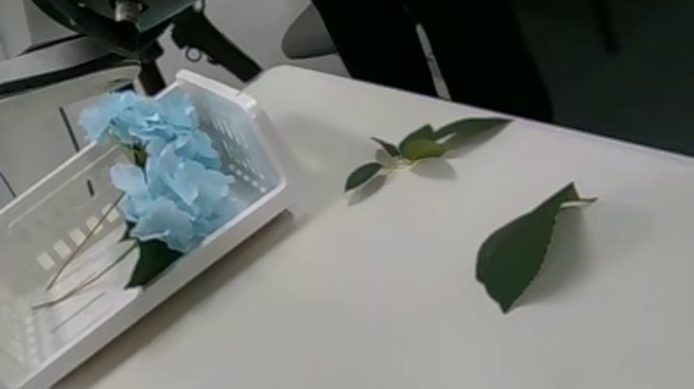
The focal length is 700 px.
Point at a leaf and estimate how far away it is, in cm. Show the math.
Position in the image: (511, 259)
Endpoints: (487, 289), (568, 185)
Apparent size = √((568 - 487)² + (289 - 185)²) = 132 px
True size ≈ 9.0 cm
Depth = focal length · true size / apparent size = 700 · 9.0 / 132 = 47.7 cm
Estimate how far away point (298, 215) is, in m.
0.694
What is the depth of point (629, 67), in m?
1.898
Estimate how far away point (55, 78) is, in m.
0.318
